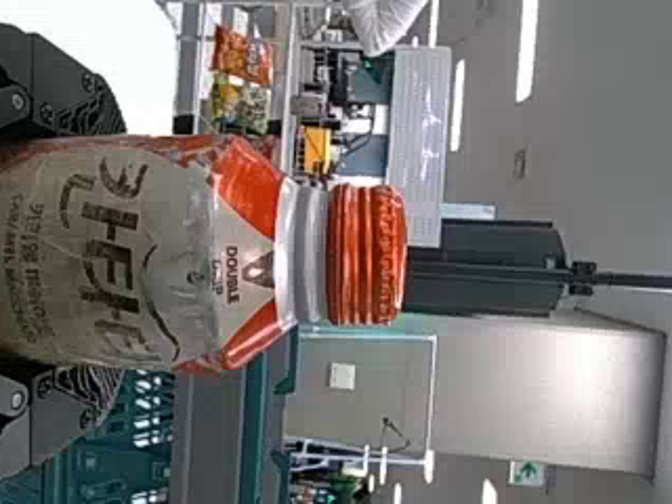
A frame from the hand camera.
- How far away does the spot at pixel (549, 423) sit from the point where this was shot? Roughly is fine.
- 234 cm
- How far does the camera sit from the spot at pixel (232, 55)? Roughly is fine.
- 150 cm
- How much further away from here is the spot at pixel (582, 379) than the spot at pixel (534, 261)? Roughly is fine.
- 74 cm
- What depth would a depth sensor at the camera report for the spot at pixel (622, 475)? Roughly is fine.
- 252 cm
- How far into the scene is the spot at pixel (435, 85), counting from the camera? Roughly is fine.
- 161 cm
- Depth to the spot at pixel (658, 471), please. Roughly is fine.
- 229 cm
